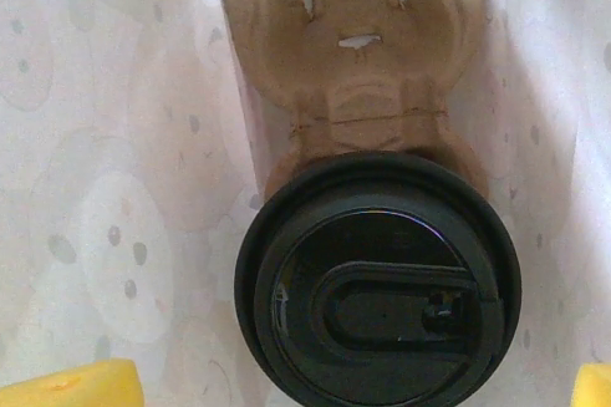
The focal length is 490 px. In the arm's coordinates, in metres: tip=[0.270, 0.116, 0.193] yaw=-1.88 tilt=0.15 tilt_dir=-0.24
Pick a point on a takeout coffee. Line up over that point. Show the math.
Takeout coffee: pixel (378, 286)
Where the gripper would land: (360, 281)
Gap right in the image ≈ 0.005 m
Gap up in the image ≈ -0.002 m
Image right, in the arm's axes = (cos(yaw), sin(yaw)) = (cos(-1.88), sin(-1.88)) = (-0.304, -0.953)
Image up, in the arm's axes = (-sin(yaw), cos(yaw)) = (0.953, -0.304)
Move = gap right × image right + gap up × image up = 0.005 × (-0.304, -0.953) + (-0.002) × (0.953, -0.304) = (-0.003, -0.004) m
Goal = tip + move = (0.270, 0.116) + (-0.003, -0.004) = (0.267, 0.112) m
Length of the move = √((-0.003)² + (-0.004)²) = 0.005 m
Lined up to begin with (within 0.02 m)? 0.005 < 0.02, so yes
